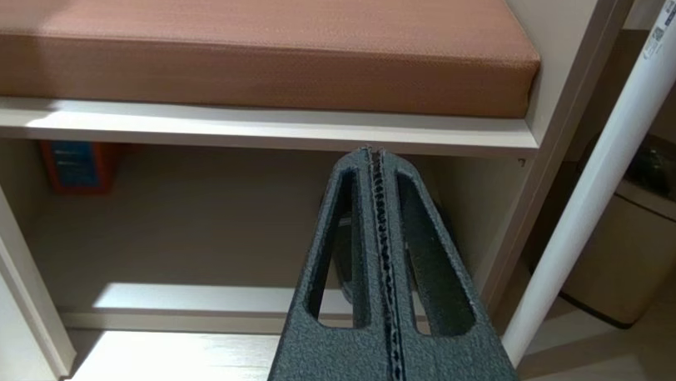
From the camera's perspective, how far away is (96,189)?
40.19 inches

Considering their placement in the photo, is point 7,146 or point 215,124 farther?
point 7,146

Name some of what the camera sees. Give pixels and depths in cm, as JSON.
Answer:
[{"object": "bin", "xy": [642, 226], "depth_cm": 84.7}]

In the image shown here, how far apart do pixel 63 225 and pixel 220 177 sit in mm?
305

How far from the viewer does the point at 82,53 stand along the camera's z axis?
613mm

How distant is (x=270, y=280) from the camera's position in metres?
0.922

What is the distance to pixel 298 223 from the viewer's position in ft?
3.346

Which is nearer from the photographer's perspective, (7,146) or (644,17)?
(644,17)

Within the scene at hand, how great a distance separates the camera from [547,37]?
2.118 feet

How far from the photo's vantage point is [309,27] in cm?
64.4

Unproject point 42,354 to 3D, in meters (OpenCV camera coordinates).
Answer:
(-0.428, 0.238, 0.752)

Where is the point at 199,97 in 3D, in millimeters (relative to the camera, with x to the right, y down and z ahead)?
(-172, -115, 655)

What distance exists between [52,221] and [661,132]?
4.492 ft

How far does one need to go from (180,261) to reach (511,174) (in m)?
0.571

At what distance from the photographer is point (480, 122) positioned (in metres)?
0.687

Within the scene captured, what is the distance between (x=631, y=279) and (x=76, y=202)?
1.010 m

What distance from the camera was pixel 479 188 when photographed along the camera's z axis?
861 millimetres

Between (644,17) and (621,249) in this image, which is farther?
(621,249)
